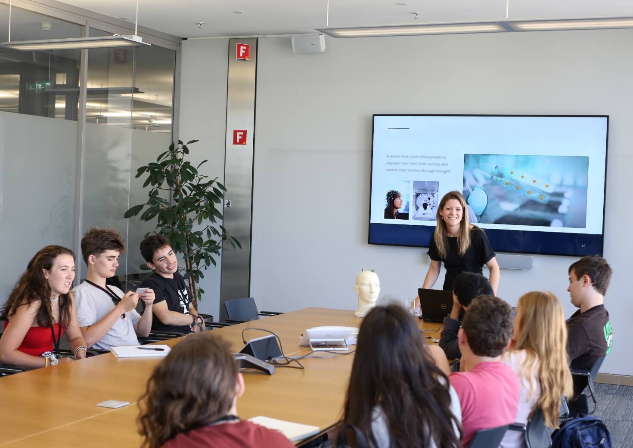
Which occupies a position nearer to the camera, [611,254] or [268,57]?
[611,254]

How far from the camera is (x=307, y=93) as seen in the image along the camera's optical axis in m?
7.34

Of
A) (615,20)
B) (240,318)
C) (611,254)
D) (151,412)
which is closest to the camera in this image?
(151,412)

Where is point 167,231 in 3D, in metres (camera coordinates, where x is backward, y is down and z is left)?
(-7.06, 0.08, 1.51)

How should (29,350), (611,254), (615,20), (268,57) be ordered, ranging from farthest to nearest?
(268,57) > (611,254) > (615,20) > (29,350)

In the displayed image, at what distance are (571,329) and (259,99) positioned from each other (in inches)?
184

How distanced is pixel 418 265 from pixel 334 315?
6.73 feet

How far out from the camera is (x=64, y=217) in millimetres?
6598

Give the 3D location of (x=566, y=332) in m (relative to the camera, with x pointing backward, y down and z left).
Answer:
(-3.00, 0.47, -1.08)

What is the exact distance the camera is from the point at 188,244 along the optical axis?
7289 mm

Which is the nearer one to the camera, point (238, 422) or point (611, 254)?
point (238, 422)

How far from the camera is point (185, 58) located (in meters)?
7.88

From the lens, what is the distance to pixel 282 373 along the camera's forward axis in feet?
10.7

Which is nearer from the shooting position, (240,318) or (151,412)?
(151,412)

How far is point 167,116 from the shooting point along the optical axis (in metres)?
7.83

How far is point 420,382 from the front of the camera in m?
1.94

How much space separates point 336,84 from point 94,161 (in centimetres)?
257

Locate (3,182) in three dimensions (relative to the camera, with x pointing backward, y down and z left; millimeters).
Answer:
(-5891, -349, 2651)

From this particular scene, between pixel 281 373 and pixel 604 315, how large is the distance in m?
1.86

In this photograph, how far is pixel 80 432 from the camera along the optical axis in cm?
230

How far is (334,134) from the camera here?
7250 mm

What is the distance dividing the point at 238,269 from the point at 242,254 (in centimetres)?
17

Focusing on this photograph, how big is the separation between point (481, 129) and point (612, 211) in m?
1.42
